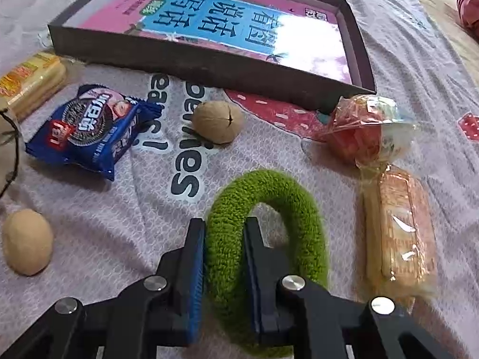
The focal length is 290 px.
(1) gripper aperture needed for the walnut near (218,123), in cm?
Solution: Around 3 cm.
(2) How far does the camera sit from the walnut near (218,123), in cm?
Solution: Around 18 cm.
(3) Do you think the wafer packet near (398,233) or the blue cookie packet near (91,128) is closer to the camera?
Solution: The wafer packet.
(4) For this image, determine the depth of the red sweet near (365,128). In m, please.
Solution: Around 0.17 m.
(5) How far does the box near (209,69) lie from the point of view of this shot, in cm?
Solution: Around 23 cm.
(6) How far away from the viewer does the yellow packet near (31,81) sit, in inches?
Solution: Around 7 in.
